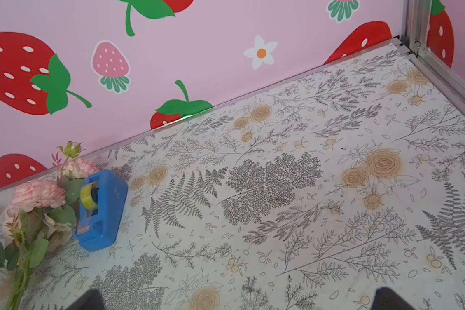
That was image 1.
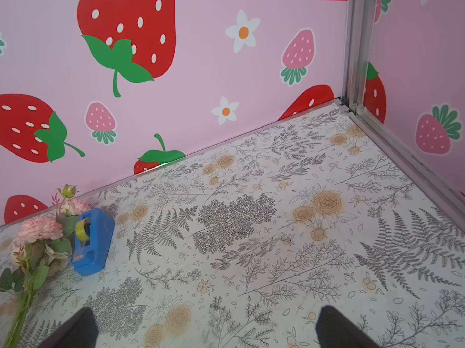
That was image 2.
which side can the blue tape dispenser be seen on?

left

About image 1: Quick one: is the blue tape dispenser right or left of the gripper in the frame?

left

